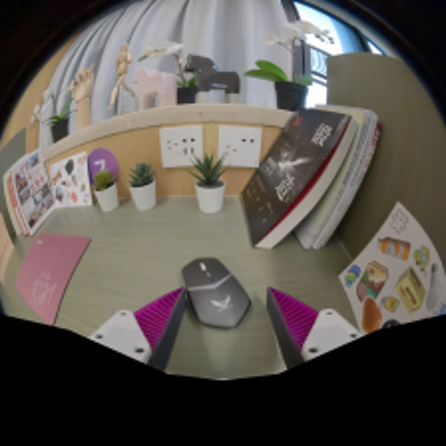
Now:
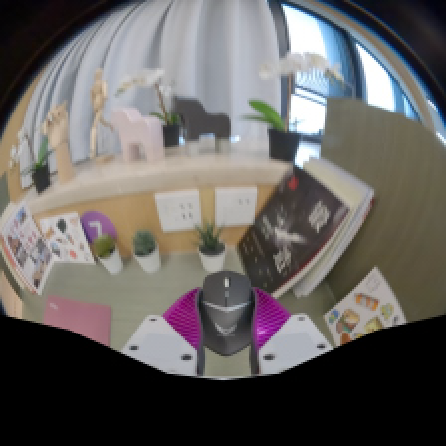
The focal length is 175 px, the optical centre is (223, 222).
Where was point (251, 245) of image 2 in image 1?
[254, 188]
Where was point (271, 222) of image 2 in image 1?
[276, 159]
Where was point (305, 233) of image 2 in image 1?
[309, 154]
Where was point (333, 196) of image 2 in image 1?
[334, 113]
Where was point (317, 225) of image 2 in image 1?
[321, 141]
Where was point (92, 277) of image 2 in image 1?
[86, 216]
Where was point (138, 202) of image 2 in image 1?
[143, 136]
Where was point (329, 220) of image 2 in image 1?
[333, 131]
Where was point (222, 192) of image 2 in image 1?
[225, 127]
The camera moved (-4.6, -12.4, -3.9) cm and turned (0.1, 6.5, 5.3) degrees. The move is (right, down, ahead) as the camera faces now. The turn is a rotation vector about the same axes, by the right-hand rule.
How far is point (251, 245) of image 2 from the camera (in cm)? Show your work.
Match in image 1: (254, 188)
Lens distortion: small
Corrected for the turn = (254, 188) rotated by (-0.1, -6.5, -5.3) degrees = (231, 187)
Shift in y = 187 − 245 = -58 px
Pixels from centre = 187 − 222 = -35 px
Depth = (focal length × move down − pixels from centre × move ahead) / shift = (175 × (-12.4) − (-35) × (-3.9)) / (-58) = (-2170 − 136.5) / (-58) = -2306.5 / (-58) = 39.8 cm
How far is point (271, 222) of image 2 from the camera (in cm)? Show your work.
Match in image 1: (276, 159)
Lens distortion: too large to triangulate
Depth by eye ≈ 34.9 cm
